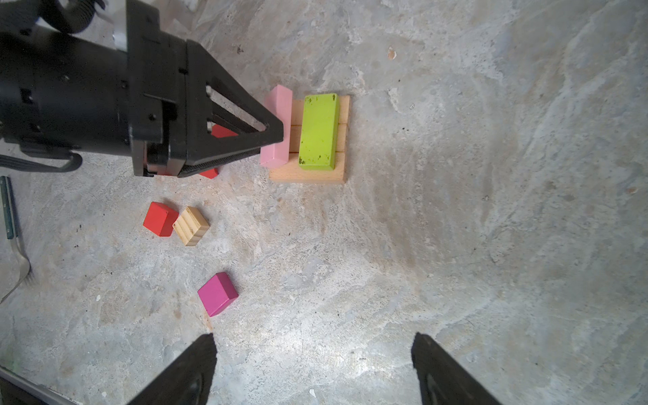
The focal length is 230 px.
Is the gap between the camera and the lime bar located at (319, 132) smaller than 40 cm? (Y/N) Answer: Y
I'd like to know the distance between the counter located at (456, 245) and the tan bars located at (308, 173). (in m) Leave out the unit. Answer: 0.138
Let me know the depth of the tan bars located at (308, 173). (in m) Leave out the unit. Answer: 0.214
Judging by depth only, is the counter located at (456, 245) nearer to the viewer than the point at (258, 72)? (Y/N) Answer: Y
